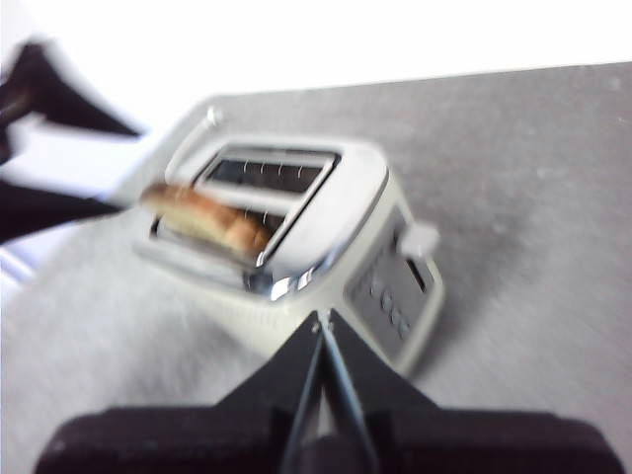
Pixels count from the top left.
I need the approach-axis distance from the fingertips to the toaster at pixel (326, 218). Looks like 7.2 in.
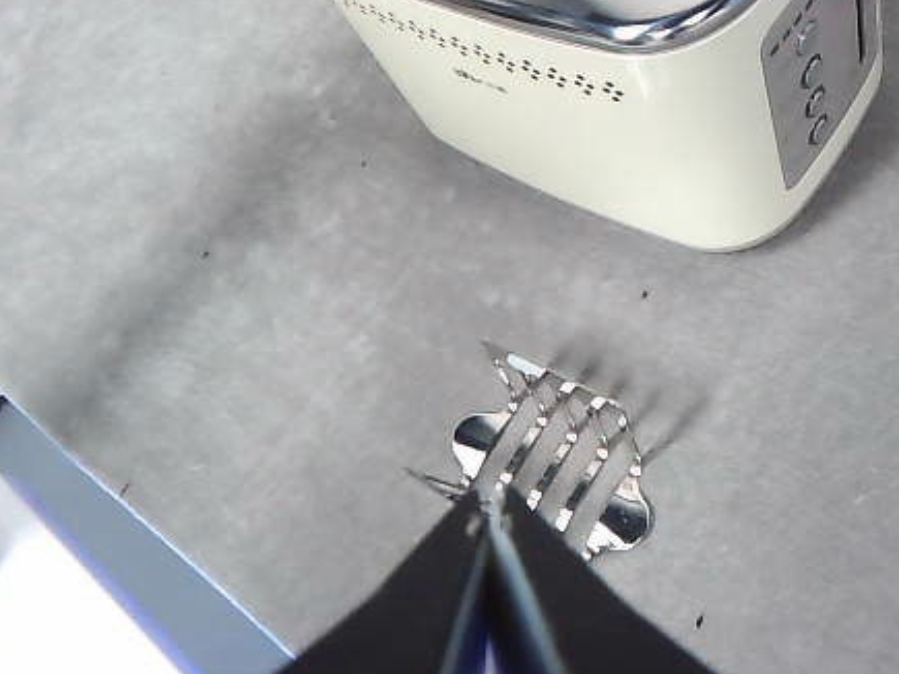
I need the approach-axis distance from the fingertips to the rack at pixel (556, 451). Looks like 12.1 in.
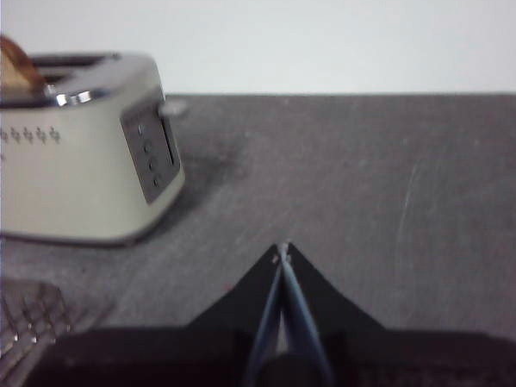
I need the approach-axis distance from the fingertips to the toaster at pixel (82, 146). Looks like 9.2 in.
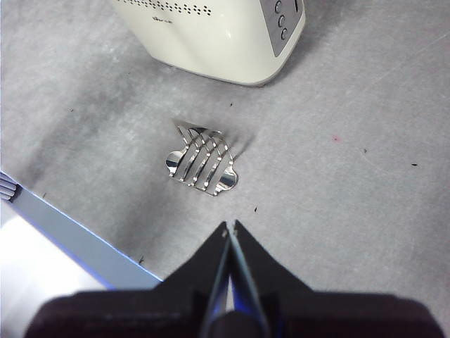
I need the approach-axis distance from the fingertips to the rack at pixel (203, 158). Looks like 12.3 in.
